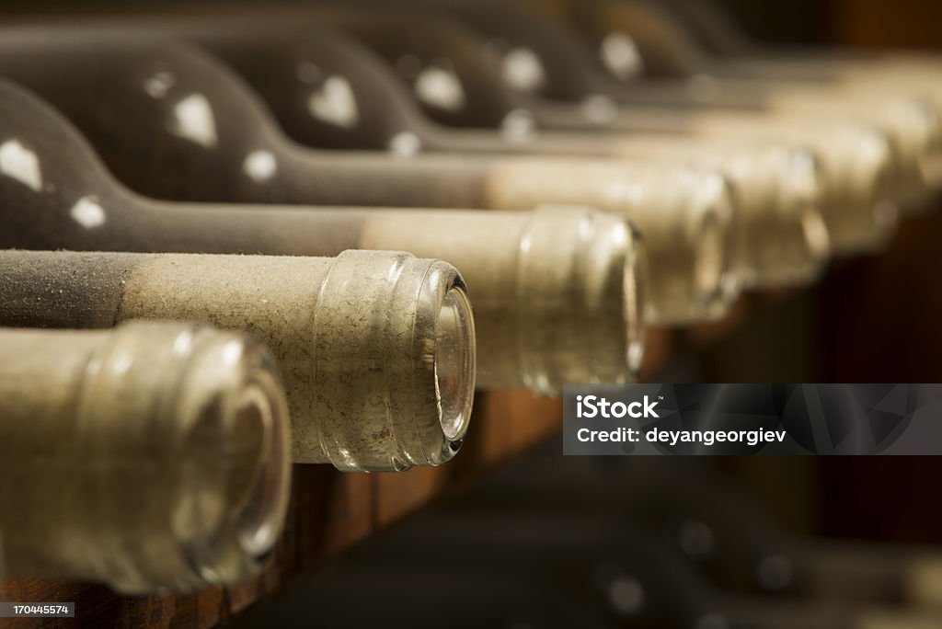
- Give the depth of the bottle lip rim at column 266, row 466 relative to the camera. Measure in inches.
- 9.5 inches
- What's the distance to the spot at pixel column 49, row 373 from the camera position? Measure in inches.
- 9.1 inches
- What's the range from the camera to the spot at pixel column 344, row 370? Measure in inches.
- 10.3 inches
